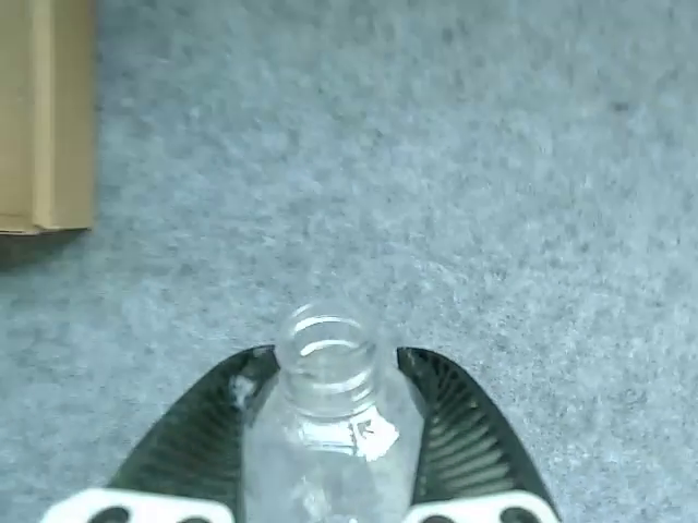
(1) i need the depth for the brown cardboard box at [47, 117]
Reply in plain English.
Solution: The picture puts the brown cardboard box at [47, 117] at a depth of 16.6 centimetres.
